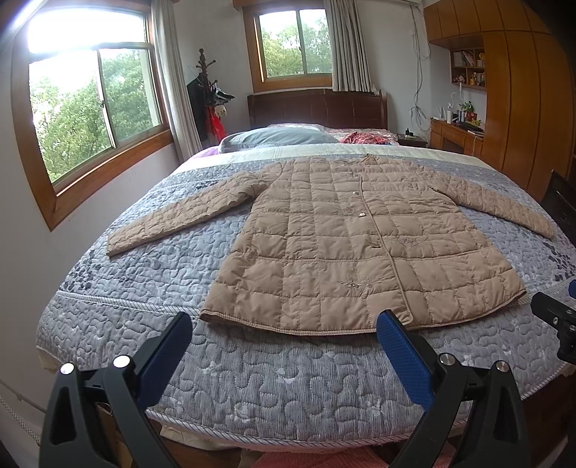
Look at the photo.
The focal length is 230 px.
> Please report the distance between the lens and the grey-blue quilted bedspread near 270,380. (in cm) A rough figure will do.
21 cm
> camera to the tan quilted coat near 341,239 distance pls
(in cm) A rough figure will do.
36 cm
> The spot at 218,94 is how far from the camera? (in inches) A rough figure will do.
85 in
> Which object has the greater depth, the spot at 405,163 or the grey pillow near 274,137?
the grey pillow near 274,137
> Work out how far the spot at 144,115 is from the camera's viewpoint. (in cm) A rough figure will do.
168 cm
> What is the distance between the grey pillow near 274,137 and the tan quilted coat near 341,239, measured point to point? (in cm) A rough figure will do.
105 cm
